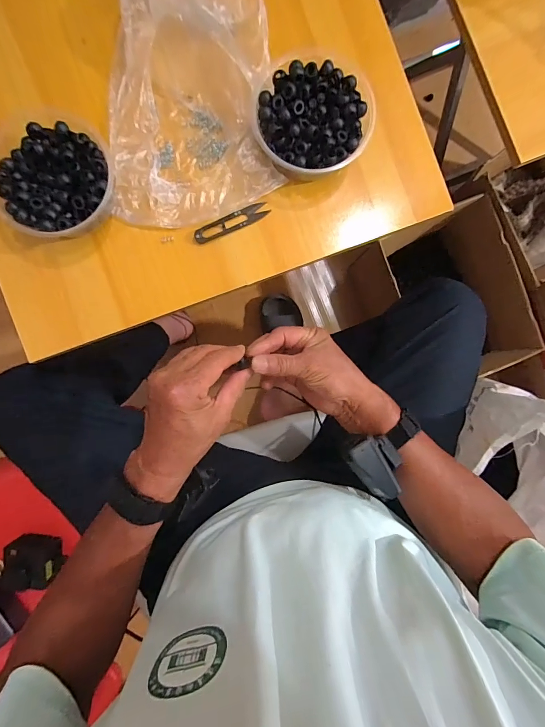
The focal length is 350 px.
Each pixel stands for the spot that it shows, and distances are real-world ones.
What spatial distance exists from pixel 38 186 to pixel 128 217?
0.332 ft

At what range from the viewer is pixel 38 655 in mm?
284

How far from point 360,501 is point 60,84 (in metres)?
0.629

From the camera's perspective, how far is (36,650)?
28.7 centimetres

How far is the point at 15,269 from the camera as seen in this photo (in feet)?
1.459

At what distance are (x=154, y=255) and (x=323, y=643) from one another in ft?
1.432

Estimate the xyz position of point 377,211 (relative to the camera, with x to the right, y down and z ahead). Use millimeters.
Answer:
(140, -203, 466)

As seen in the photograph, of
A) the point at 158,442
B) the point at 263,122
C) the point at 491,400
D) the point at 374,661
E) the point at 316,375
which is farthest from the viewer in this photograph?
the point at 491,400

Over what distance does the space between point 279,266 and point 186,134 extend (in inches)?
8.23

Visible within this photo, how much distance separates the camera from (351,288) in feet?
3.121

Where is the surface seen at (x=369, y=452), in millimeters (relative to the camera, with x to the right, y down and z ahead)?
(95, 87, 340)

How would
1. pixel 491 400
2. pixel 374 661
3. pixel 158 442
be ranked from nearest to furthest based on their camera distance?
pixel 374 661 → pixel 158 442 → pixel 491 400

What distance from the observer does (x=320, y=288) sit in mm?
985

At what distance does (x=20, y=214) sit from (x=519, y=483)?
1.025 metres

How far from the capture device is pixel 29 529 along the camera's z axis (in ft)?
2.418

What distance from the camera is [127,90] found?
441 millimetres

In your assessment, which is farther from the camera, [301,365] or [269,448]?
[269,448]

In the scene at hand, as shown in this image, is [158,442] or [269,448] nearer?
[158,442]

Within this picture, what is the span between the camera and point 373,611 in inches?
9.32

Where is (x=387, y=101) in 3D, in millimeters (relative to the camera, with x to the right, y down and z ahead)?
(152, -348, 464)

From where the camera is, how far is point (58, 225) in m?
0.407

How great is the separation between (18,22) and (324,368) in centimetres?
59.2
